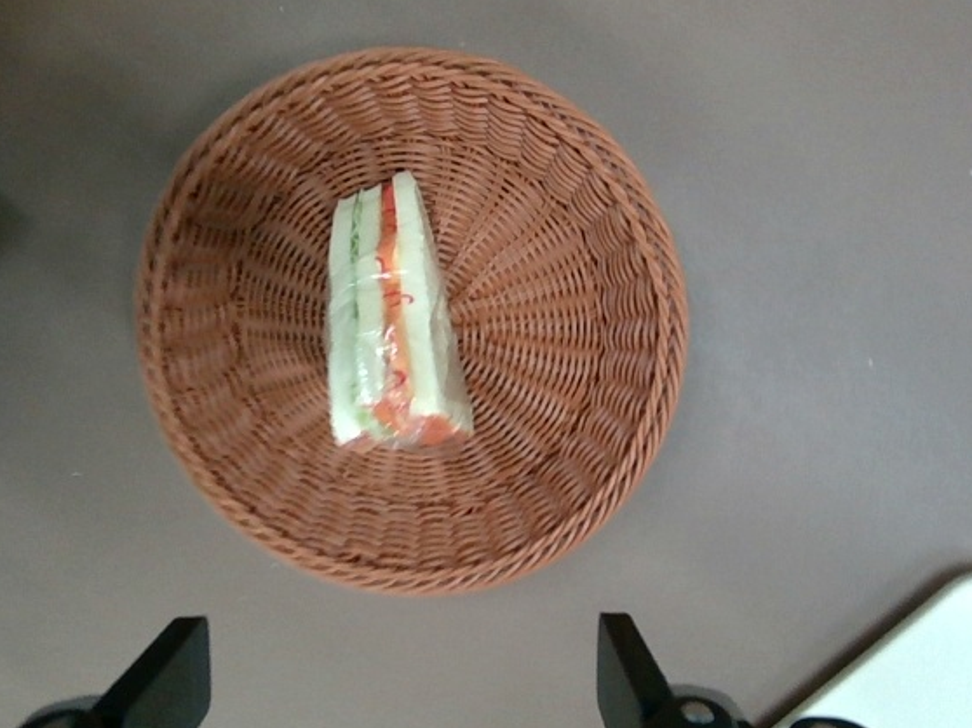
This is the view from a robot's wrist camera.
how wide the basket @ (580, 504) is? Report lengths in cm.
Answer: 29.0 cm
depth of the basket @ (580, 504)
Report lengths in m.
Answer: 0.376 m
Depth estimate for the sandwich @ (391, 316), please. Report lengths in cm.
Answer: 30.8 cm
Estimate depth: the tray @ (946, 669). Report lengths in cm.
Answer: 44.4 cm
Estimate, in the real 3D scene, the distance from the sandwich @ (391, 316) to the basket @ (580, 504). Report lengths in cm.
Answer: 15.4 cm
